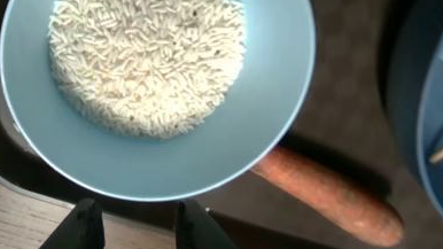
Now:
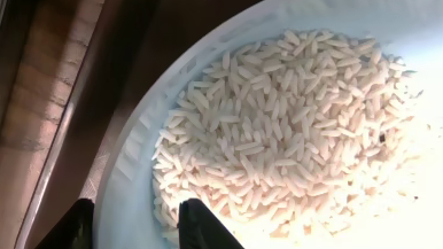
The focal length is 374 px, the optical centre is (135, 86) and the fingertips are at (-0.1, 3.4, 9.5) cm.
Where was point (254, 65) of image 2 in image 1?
out of view
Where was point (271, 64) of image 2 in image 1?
out of view
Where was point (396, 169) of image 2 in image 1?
[203, 33]
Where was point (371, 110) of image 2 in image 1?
out of view
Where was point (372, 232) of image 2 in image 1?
[190, 73]
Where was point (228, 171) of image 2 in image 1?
[96, 39]
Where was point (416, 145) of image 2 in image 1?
[216, 17]
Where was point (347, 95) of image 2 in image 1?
out of view
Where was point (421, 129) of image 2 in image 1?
[220, 6]
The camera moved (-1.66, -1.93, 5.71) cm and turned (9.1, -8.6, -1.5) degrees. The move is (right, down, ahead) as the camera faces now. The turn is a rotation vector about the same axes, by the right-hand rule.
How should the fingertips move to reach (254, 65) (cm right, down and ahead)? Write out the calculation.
Same point in image 1: out of view, so can't triangulate
Depth by eye: about 10.5 cm
Right of the camera = (x - centre x) * depth / focal length = (254 - 135) * 10.5 / 374 = 3.3 cm
Down from the camera = (y - centre y) * depth / focal length = (65 - 86) * 10.5 / 374 = -0.6 cm
From the fingertips = (right, down, depth) - fingertips = (3.3, -0.6, 10.5) - (-0.1, 3.4, 9.5) = (3.4, -4.0, 1.0) cm
If I closed now, would that point be between the fingertips? no
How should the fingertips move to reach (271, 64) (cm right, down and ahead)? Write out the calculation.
Same point in image 1: out of view, so can't triangulate
Depth by eye: about 10.5 cm
Right of the camera = (x - centre x) * depth / focal length = (271 - 135) * 10.5 / 374 = 3.8 cm
Down from the camera = (y - centre y) * depth / focal length = (64 - 86) * 10.5 / 374 = -0.6 cm
From the fingertips = (right, down, depth) - fingertips = (3.8, -0.6, 10.5) - (-0.1, 3.4, 9.5) = (3.9, -4.0, 1.0) cm
If I closed now, would that point be between the fingertips? no
